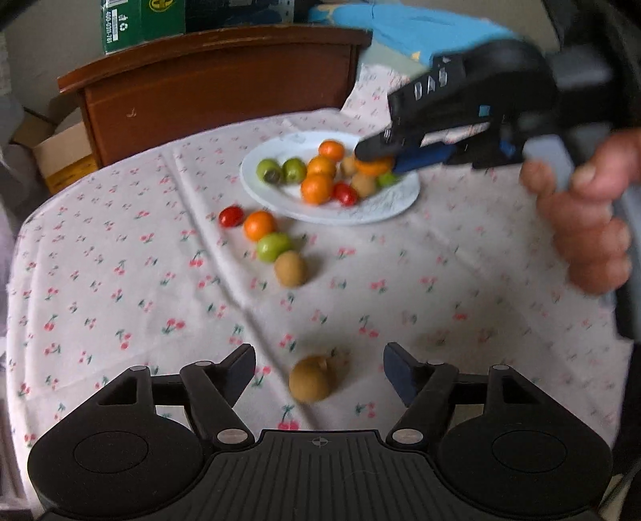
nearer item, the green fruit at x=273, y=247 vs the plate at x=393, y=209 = green fruit
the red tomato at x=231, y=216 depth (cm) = 26.2
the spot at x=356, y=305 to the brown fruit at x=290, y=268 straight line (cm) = 5.6
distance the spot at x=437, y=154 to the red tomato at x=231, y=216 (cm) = 18.3
